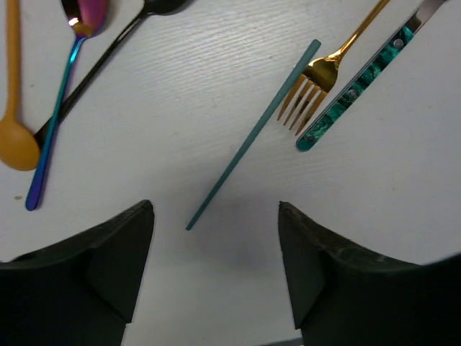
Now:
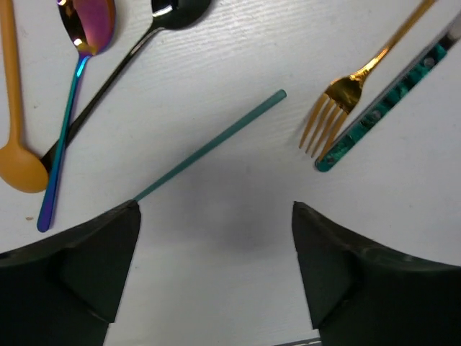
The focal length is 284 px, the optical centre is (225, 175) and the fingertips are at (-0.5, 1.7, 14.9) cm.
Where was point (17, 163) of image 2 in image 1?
[11, 140]
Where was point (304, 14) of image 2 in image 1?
[281, 1]
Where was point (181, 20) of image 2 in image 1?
[169, 4]
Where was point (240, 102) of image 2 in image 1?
[224, 83]
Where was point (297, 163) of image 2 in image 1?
[280, 142]
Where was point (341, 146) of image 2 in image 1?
[321, 125]
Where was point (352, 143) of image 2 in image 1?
[331, 122]
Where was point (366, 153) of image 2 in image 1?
[345, 132]
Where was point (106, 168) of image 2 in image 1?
[95, 147]
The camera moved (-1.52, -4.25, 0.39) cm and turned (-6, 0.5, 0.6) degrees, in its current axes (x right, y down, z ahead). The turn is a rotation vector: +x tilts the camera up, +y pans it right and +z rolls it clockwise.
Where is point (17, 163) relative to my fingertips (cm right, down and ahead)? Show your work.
Match in image 1: (11, 140)
Lens distortion: small
Corrected for the turn = (11, 140) rotated by (6, -0.5, -0.6) degrees = (3, 111)
Shift in y = 111 − 163 = -52 px
Pixels from centre = 111 − 175 = -64 px
Depth = (focal length × move down − pixels from centre × move ahead) / shift = (284 × (-4.25) − (-64) × 0.39) / (-52) = (-1207 − (-24.96)) / (-52) = -1182.04 / (-52) = 22.7 cm
Right of the camera ≈ -16.8 cm
Down from the camera ≈ -1.0 cm
From the fingertips = (right, down, depth) − fingertips = (-16.8, -1.0, 22.7) − (-0.5, 1.7, 14.9) = (-16.3, -2.7, 7.8) cm
If I closed now, would that point be between the fingertips? no
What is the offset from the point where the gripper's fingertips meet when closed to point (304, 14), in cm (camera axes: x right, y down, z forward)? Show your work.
Match in image 1: (281, 1)
Lens distortion: small
Corrected for the turn = (281, 1) rotated by (6, -0.5, -0.6) degrees = (280, -43)
Shift in y = -43 − 14 = -57 px
Pixels from centre = -43 − 175 = -218 px
Depth = (focal length × move down − pixels from centre × move ahead) / shift = (284 × (-4.25) − (-218) × 0.39) / (-57) = (-1207 − (-85.02)) / (-57) = -1121.98 / (-57) = 19.7 cm
Right of the camera ≈ 5.5 cm
Down from the camera ≈ -11.4 cm
From the fingertips = (right, down, depth) − fingertips = (5.5, -11.4, 19.7) − (-0.5, 1.7, 14.9) = (6.0, -13.1, 4.8) cm
If I closed now, would that point be between the fingertips? no
